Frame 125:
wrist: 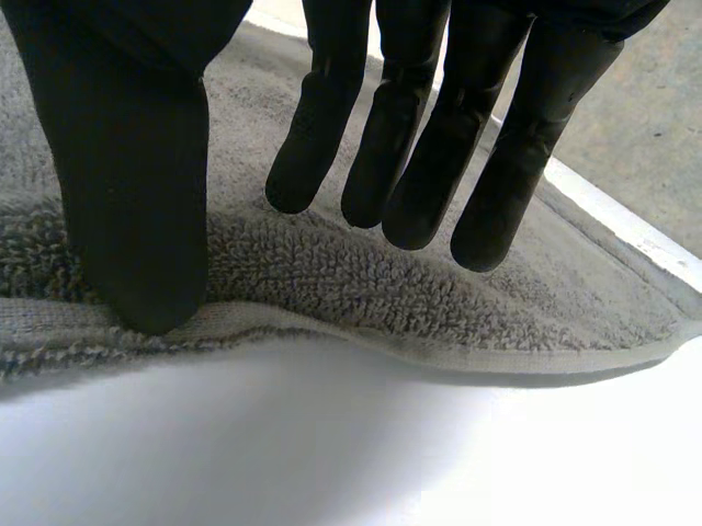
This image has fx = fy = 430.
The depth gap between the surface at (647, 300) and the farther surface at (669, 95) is 0.32m.
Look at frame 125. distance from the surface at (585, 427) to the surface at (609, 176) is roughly 0.61m
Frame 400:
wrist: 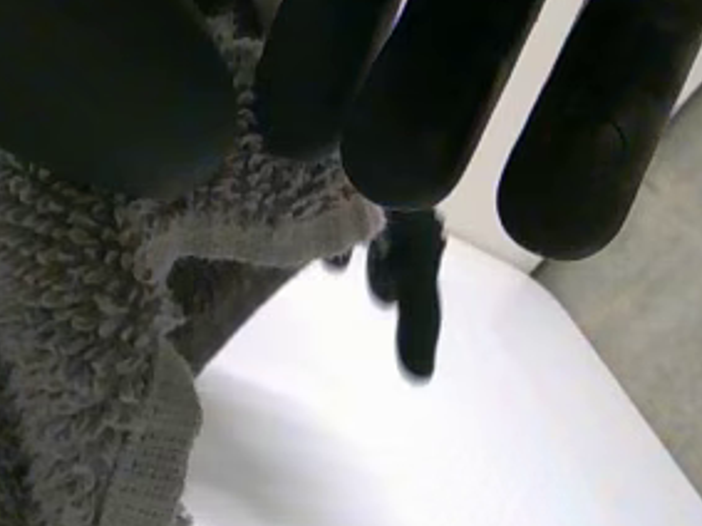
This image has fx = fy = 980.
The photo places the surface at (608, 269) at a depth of 0.93m.
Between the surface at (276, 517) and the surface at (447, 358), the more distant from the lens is the surface at (447, 358).
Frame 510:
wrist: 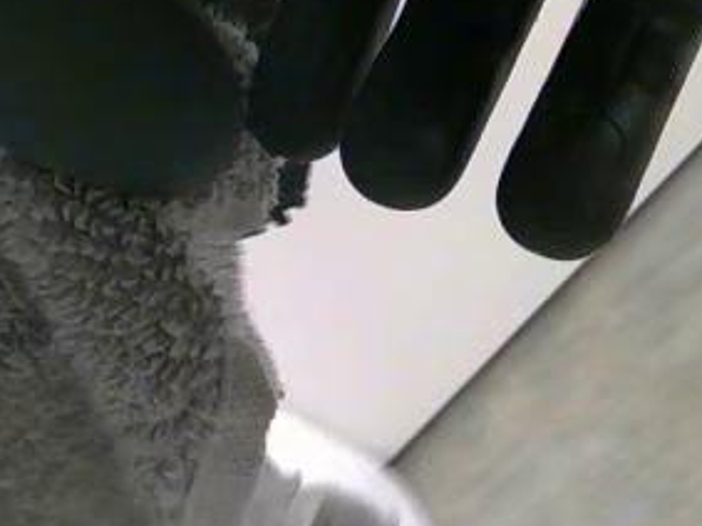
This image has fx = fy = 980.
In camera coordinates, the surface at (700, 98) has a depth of 0.91m.
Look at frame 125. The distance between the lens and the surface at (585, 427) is 0.15m.
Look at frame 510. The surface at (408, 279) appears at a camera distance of 0.90m.
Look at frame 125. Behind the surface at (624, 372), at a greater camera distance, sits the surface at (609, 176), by 0.45m.
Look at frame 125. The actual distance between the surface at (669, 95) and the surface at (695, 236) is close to 0.20m.
